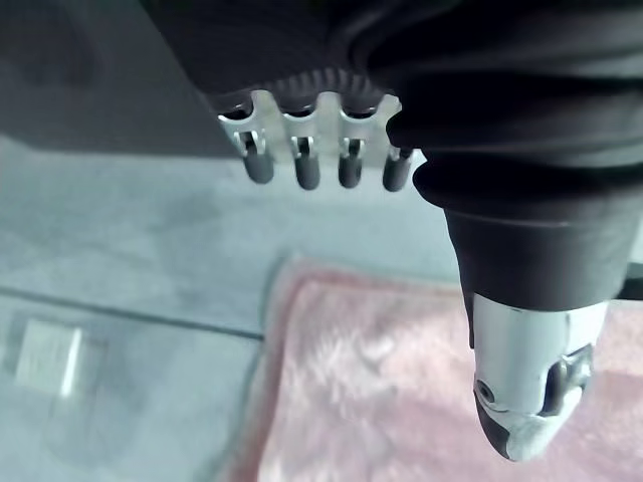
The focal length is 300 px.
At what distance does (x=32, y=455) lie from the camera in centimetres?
32.6

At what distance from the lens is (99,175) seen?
0.39 meters

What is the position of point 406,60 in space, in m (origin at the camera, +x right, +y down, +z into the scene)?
(0.014, -0.035, 0.056)

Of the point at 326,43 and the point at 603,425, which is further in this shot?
the point at 603,425

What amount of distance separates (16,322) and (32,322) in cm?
2.5

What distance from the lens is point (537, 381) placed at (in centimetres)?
7.5

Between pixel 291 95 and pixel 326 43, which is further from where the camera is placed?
pixel 291 95

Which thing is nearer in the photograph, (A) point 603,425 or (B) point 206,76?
(B) point 206,76

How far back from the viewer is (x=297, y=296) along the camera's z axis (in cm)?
30.7

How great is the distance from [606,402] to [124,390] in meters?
0.42

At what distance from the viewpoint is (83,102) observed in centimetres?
30.1

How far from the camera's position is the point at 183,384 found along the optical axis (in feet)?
1.03

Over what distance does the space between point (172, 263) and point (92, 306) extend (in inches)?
4.21

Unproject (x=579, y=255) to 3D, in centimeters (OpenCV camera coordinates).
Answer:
(4.8, 0.1, 5.8)

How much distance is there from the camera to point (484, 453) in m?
0.21

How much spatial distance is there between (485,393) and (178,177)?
383 mm

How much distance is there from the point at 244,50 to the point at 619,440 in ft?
0.96

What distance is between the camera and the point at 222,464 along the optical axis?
0.29 metres

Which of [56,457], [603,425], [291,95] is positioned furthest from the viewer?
[56,457]

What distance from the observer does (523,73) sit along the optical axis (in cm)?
4.7

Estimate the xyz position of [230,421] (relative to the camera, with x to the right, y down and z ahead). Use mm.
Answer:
(-98, 169, 298)

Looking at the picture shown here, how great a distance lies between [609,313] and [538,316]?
214 mm

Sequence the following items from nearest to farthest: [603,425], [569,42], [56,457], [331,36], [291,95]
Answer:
[569,42] < [331,36] < [291,95] < [603,425] < [56,457]
